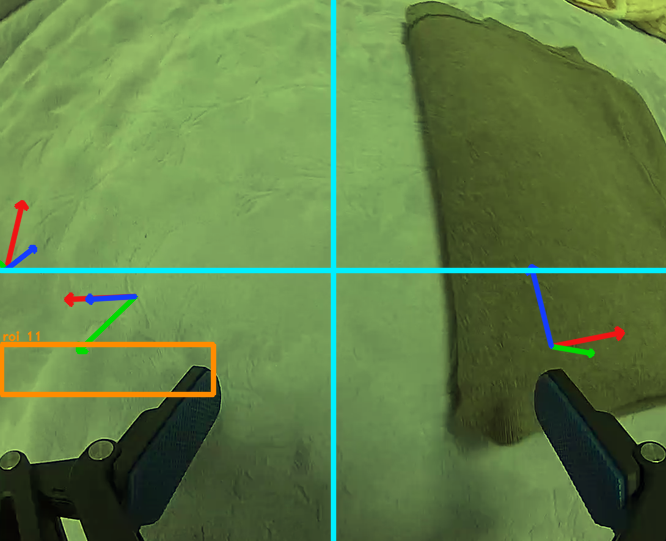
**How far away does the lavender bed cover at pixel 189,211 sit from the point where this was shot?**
17.3 centimetres.

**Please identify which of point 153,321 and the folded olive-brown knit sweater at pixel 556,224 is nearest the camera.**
Point 153,321.

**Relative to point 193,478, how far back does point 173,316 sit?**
2.5 centimetres.

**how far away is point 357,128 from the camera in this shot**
20.2 centimetres.

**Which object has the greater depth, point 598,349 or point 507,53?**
Point 507,53.

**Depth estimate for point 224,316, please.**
15.8 centimetres.

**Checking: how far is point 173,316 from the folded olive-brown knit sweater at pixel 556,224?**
19.5 centimetres.

